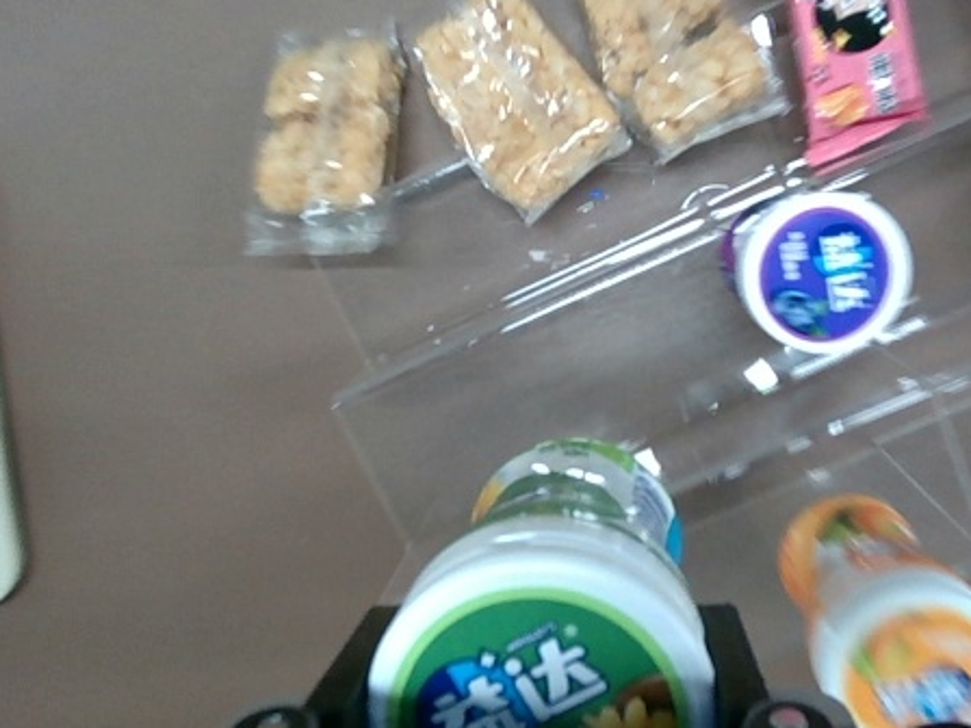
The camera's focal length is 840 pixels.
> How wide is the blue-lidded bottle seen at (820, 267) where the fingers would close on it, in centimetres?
Close to 5.8 cm.
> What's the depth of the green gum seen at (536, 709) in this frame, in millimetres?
Looks like 123 mm.
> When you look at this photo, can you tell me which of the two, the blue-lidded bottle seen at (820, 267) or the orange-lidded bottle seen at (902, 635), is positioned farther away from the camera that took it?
The blue-lidded bottle is further.
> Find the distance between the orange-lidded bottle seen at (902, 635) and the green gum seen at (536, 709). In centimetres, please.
It's about 14.6 cm.
